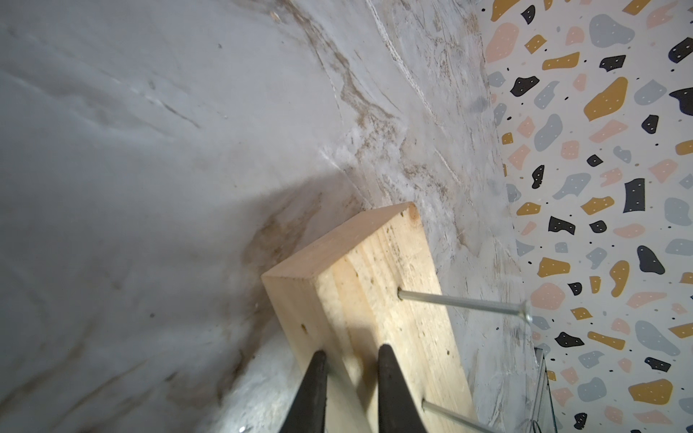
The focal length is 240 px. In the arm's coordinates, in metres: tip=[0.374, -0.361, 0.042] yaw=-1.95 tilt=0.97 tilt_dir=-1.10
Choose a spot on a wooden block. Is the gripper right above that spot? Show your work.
Wooden block: pixel (343, 313)
Spot straight below the gripper: (342, 363)
Error right in the picture: about -0.010 m
Error up in the picture: about 0.020 m
Picture right, in the arm's axes = (cos(yaw), sin(yaw)) = (cos(-1.95), sin(-1.95)) = (-0.370, -0.929)
Picture up, in the arm's axes = (-sin(yaw), cos(yaw)) = (0.929, -0.370)
Move = error right * picture right + error up * picture up = -0.010 * (-0.370, -0.929) + 0.020 * (0.929, -0.370) = (0.022, 0.002) m
New position = tip + move = (0.374, -0.361) + (0.022, 0.002) = (0.396, -0.359) m
Length of the move = sqrt(0.022^2 + 0.002^2) = 0.022 m
Lined up (within 0.02 m)? 0.022 >= 0.02, so no
